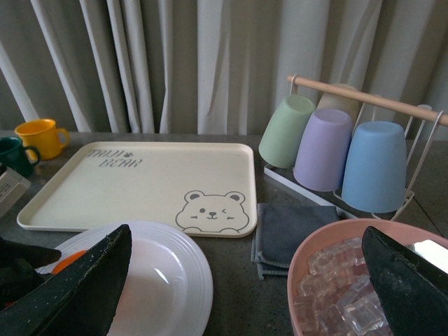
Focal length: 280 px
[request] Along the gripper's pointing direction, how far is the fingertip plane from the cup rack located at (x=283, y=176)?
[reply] 0.371 metres.
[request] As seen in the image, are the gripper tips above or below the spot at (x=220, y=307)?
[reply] Above.
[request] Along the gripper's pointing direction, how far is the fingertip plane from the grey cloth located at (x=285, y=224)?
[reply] 0.241 metres.
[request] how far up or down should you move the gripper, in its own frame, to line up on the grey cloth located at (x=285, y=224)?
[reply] Down 0.203 metres.
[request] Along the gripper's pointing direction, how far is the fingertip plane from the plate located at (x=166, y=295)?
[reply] 0.132 metres.
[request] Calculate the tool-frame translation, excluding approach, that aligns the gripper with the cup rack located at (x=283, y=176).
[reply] Right 0.102 metres, down 0.200 metres.
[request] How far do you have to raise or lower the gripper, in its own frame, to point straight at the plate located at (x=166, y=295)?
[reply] Down 0.218 metres.
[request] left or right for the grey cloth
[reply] Right.
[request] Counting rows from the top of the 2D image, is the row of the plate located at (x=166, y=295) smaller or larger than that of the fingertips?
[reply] Larger.
